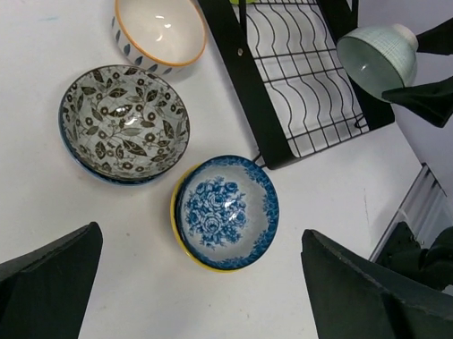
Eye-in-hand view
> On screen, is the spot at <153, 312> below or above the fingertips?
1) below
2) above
1)
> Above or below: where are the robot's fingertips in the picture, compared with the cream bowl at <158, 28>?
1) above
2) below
2)
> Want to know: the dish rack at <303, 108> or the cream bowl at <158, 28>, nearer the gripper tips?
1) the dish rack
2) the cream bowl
2)
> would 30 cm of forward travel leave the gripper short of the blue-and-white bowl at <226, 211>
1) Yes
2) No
2)
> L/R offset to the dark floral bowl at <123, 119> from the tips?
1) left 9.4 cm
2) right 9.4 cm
1)
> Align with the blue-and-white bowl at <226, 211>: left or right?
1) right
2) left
1)
